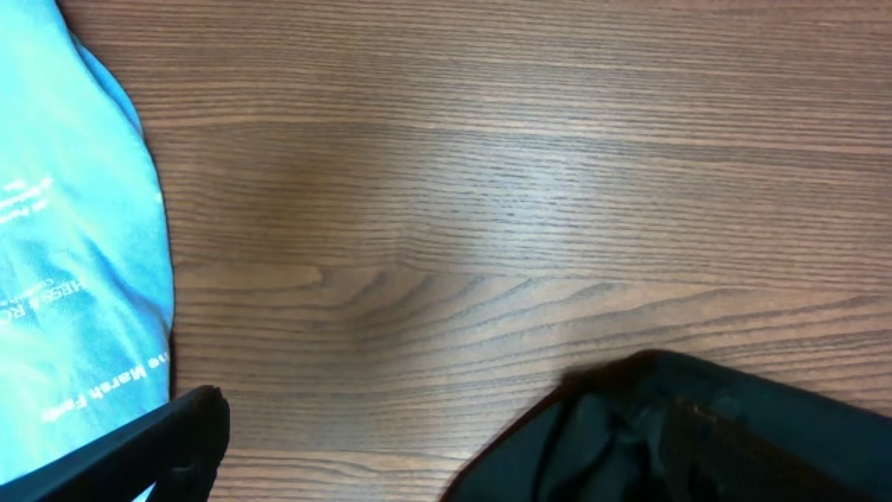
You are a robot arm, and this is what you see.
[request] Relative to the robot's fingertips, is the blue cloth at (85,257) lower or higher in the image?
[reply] higher
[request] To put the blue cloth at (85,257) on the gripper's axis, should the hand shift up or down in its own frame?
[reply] down
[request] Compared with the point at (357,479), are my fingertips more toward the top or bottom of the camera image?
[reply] top
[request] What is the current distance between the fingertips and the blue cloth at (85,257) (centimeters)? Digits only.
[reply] 27.1
